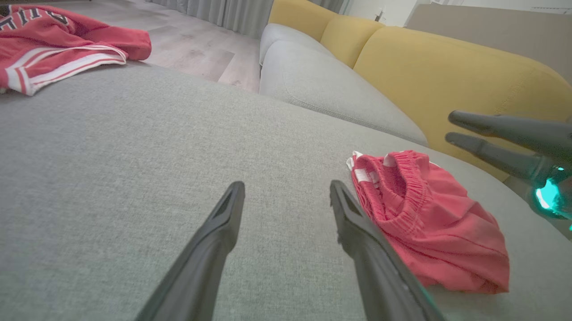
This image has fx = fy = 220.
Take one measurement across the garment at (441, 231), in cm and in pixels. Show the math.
True size ~ 17.0 cm
Opposite edges: (379, 157), (494, 293)
Apparent size = sqrt((494 - 379)**2 + (293 - 157)**2) = 178 px
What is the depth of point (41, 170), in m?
0.150
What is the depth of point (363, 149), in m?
0.340
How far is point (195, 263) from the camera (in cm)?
6.2
